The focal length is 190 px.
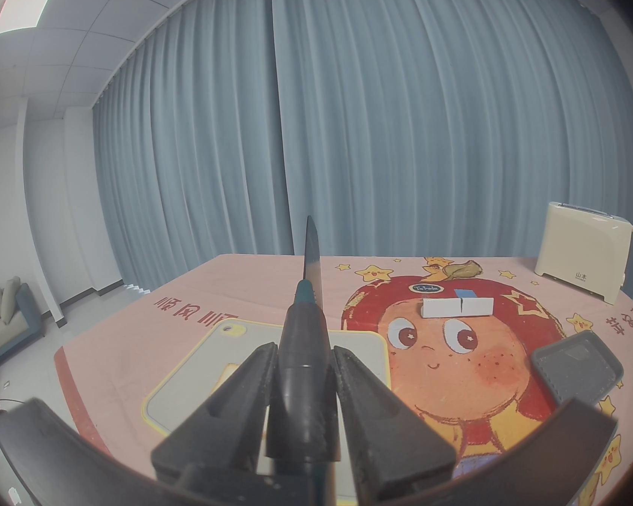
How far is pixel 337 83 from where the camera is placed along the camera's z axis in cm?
78.6

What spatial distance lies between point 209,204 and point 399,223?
120.5 centimetres

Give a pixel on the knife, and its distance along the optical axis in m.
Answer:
[307, 320], 0.082 m

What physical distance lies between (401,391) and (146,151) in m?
2.17

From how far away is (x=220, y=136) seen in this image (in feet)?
3.33

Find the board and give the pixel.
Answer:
(193, 388)

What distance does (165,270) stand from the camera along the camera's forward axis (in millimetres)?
1631

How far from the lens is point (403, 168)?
2.714 ft

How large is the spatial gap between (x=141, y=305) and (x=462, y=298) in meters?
0.64

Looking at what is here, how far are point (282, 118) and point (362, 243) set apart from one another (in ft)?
2.54

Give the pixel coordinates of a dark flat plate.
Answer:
(576, 368)

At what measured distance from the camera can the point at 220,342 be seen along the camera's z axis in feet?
0.82

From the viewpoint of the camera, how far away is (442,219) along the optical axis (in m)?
0.85

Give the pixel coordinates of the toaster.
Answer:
[583, 249]

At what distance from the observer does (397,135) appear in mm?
785

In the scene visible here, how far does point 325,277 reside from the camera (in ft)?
1.42

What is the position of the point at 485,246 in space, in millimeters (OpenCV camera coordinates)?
(866, -25, 823)

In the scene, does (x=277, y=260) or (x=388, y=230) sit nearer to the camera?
(x=277, y=260)

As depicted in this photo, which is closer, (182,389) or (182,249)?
(182,389)

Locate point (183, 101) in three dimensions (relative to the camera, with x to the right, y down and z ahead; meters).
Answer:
(-0.942, -1.097, 0.987)

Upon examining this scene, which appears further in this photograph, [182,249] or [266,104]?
[182,249]
